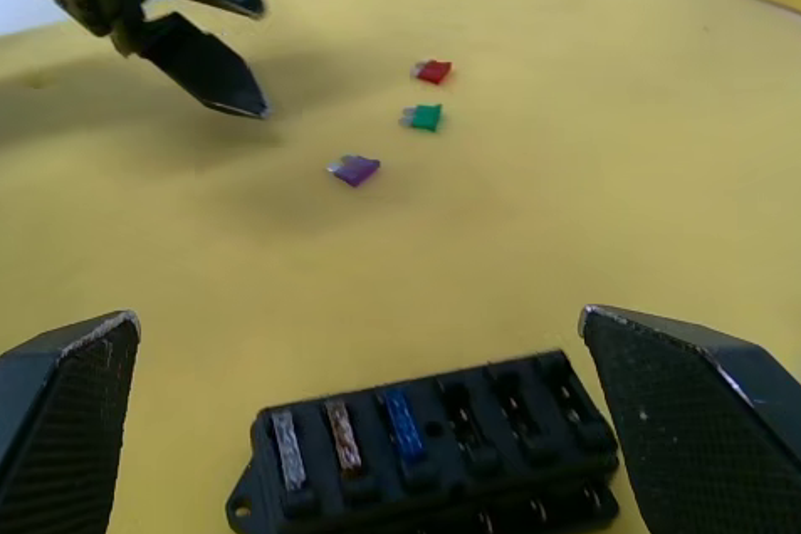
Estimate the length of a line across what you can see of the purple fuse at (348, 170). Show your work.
Physical span ≈ 2.1 cm
Edge pixels: (328, 167), (374, 174)
Span in the image = √((374 - 328)² + (174 - 167)²) = 47 px
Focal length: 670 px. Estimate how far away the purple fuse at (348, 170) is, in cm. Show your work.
Distance = focal length · physical span / span in the image = 670 · 2.1 / 47 = 29.9 cm
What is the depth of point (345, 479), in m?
0.160
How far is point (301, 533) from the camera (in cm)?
15.6
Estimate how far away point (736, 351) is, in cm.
7.4
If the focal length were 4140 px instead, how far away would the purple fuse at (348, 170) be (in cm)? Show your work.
Distance = focal length · physical span / span in the image = 4140 · 2.1 / 47 = 185.0 cm
